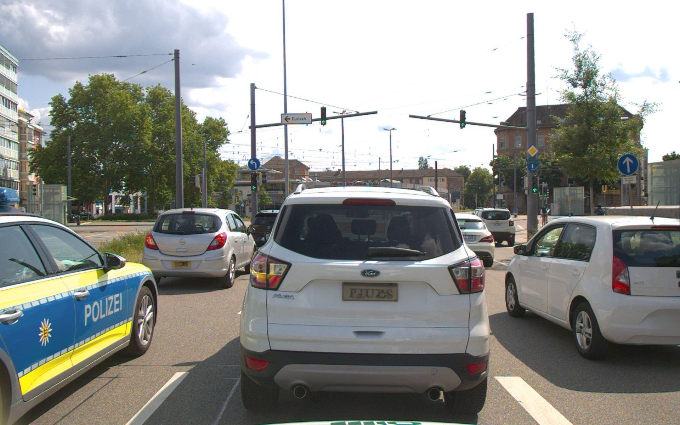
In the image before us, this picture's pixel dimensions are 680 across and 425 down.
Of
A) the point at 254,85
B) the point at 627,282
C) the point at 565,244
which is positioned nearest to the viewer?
the point at 627,282

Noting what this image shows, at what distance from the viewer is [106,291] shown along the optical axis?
484cm

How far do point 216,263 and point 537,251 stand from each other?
5644 mm

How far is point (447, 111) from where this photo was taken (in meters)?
28.5

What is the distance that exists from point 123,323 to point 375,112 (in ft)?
78.4

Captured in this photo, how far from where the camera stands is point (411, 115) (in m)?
28.3

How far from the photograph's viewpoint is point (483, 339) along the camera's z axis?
11.9 ft

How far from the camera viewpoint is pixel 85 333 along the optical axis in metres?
4.40

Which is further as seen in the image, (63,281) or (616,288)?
(616,288)

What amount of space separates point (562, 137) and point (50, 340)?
67.9ft

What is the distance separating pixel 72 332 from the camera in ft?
13.7

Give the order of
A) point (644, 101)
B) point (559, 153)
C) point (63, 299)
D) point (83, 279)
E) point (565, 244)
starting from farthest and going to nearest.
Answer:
1. point (559, 153)
2. point (644, 101)
3. point (565, 244)
4. point (83, 279)
5. point (63, 299)

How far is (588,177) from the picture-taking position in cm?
2067

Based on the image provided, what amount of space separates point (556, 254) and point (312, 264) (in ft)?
15.5

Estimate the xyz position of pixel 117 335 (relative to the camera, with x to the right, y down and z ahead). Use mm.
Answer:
(-2014, 1066, 5053)

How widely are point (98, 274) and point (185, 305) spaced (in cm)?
418

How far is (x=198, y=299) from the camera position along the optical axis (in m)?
9.74

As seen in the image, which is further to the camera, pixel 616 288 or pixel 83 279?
pixel 616 288

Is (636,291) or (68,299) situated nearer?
(68,299)

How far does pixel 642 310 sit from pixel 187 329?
524cm

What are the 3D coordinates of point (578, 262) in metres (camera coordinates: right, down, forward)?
(2.64, 0.57, 6.49)

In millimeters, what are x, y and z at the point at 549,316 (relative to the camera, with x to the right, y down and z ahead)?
(2553, 1277, 7144)

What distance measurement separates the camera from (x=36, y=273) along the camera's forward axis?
385 centimetres
